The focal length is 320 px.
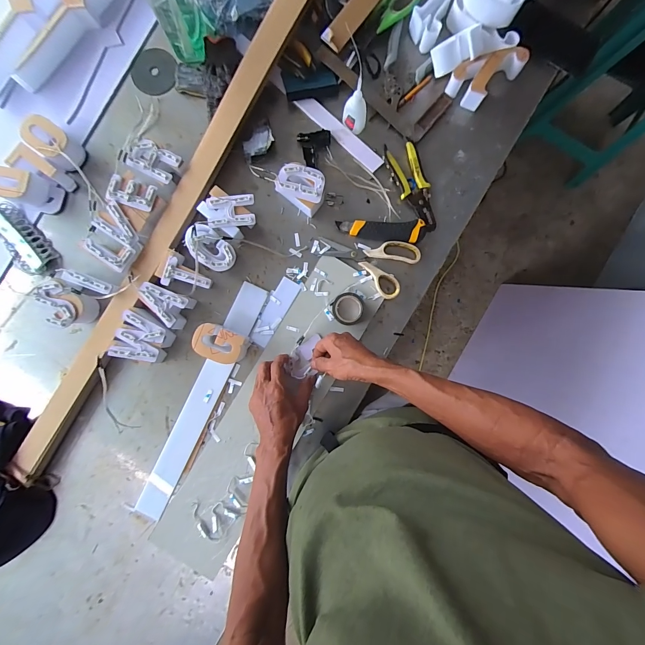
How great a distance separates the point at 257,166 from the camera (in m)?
0.590

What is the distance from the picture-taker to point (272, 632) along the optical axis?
380mm

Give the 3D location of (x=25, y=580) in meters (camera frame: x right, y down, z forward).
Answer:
(-0.533, 0.463, 0.574)

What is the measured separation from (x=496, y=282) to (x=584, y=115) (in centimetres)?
82.7

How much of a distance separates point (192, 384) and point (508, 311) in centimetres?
111.8

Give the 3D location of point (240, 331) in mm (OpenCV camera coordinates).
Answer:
(-148, 17, 580)

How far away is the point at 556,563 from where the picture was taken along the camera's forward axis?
21.2 centimetres

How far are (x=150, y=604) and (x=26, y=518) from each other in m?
0.261

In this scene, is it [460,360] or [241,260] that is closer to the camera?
[241,260]

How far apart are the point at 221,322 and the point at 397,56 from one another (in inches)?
23.80

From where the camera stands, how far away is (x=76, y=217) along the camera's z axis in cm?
60.7

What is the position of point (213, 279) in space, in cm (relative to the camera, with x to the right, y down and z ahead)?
(-20.1, -8.0, 59.0)

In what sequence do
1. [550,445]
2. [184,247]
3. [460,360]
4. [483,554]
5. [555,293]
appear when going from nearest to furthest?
[483,554] → [550,445] → [184,247] → [555,293] → [460,360]

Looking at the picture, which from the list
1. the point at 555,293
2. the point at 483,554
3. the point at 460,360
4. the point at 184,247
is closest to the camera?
the point at 483,554

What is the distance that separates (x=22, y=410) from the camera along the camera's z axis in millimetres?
568

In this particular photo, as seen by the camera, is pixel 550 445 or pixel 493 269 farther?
pixel 493 269

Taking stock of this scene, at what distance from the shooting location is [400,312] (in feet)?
1.941

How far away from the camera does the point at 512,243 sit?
133.7 centimetres

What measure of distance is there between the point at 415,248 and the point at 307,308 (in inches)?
8.86

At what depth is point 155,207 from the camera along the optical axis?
0.561 m

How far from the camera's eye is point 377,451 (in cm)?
38.5

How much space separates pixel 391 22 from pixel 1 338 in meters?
0.915

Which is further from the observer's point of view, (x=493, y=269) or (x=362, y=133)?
(x=493, y=269)
